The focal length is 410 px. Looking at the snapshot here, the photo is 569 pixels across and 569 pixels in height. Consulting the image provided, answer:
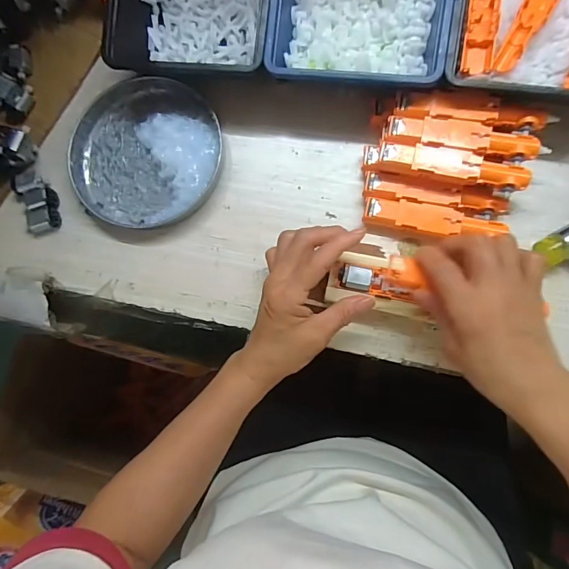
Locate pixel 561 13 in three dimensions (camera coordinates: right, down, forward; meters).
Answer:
(0.226, -0.220, 0.331)

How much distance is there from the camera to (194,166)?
1.248 feet

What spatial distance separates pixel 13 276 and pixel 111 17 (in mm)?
258

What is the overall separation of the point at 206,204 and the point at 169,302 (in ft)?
0.325

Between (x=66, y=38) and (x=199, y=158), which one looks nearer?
(x=199, y=158)

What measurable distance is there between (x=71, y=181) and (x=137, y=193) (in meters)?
0.066

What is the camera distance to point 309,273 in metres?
0.288

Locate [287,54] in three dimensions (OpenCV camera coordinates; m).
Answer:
(0.003, -0.198, 0.357)

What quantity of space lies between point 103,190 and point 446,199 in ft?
1.045

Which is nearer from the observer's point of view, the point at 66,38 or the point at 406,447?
the point at 66,38

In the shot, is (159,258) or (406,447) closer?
(159,258)

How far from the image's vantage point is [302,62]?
355 millimetres

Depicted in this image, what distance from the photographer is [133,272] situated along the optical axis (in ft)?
1.302

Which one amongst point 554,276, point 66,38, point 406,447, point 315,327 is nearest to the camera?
point 315,327

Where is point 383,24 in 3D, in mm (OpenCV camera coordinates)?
(84, -220, 349)

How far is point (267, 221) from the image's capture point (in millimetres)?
385

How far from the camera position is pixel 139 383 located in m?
1.051

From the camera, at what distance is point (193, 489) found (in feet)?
1.094

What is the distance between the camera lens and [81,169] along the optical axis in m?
0.411

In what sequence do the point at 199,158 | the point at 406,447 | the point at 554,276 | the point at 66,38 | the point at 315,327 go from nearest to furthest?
the point at 315,327 < the point at 554,276 < the point at 199,158 < the point at 66,38 < the point at 406,447

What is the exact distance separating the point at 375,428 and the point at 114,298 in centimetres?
60.3

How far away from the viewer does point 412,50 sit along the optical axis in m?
0.346

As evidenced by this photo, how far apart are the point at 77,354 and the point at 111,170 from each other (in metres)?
0.611
